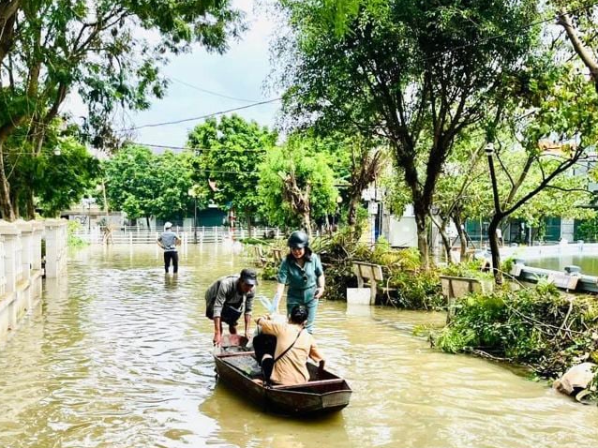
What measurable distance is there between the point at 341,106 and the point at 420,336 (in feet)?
24.2

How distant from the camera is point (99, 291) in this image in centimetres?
1991

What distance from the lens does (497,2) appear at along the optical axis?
14.9 metres

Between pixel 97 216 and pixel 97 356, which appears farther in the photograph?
pixel 97 216

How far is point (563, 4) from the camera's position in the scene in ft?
41.3

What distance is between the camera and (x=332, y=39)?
1632 centimetres

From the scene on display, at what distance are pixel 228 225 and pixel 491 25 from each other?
157 feet

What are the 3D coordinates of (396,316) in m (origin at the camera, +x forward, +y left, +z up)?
(15.82, -2.20, -2.08)

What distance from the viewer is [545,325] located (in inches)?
408

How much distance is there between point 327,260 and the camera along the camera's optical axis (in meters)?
19.8

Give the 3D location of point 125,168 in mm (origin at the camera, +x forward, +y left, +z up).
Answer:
(61602, 15090, 4810)

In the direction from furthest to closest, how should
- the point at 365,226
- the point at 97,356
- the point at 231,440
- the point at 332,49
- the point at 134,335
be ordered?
the point at 365,226, the point at 332,49, the point at 134,335, the point at 97,356, the point at 231,440

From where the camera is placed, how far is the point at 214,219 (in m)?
67.1

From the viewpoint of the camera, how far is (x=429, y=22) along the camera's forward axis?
1511cm

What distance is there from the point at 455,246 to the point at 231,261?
1377 cm

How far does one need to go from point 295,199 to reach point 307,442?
56.4 ft

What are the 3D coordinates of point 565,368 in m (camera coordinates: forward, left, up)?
(9.45, -3.59, -1.95)

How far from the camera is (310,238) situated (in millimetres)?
21722

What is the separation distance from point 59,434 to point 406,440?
3.52 meters

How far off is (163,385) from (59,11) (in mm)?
7615

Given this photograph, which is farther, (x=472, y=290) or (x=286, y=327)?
(x=472, y=290)

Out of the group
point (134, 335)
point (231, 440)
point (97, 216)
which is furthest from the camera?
point (97, 216)

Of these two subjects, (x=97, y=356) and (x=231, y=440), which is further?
(x=97, y=356)
